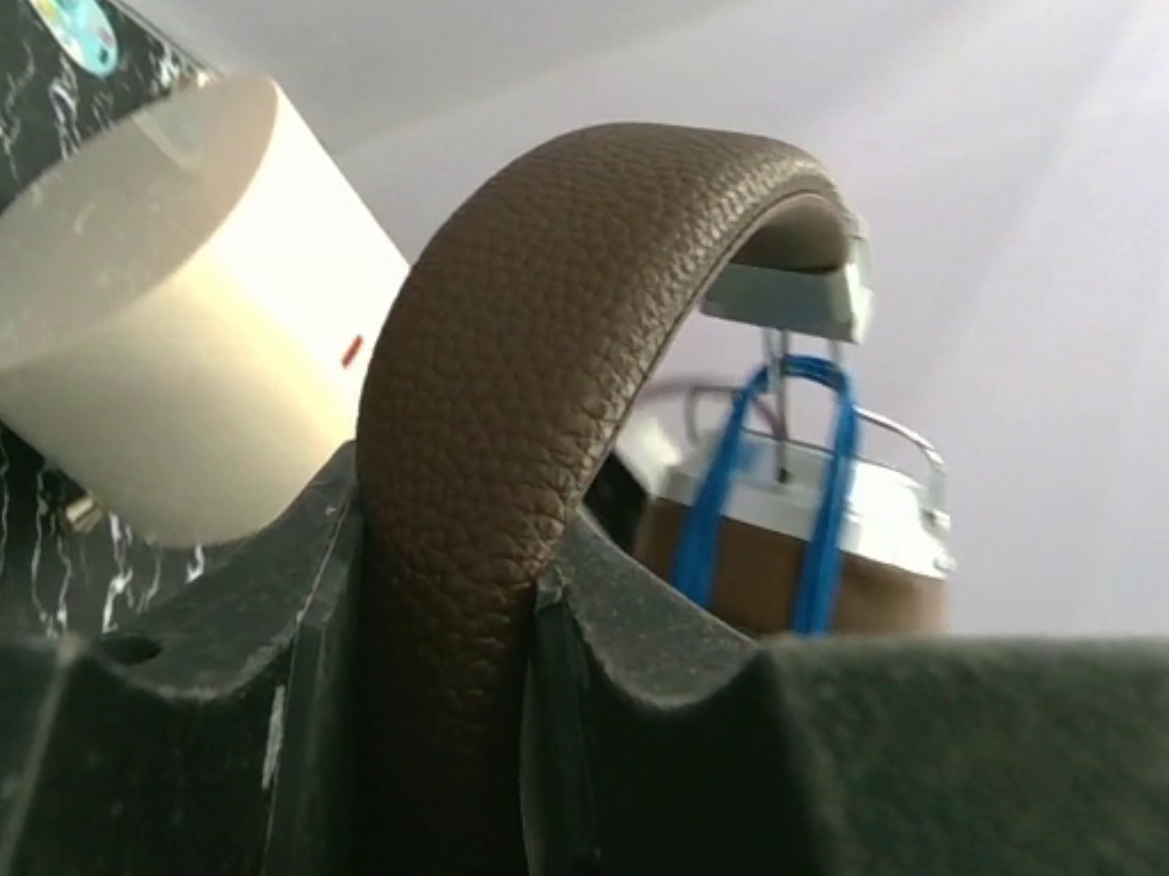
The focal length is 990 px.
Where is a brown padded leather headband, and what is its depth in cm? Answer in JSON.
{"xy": [565, 270], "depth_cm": 10.6}
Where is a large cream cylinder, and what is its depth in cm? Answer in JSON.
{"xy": [174, 290], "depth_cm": 46.3}
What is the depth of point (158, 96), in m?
0.877
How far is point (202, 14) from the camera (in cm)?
93.6
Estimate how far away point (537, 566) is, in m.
0.095
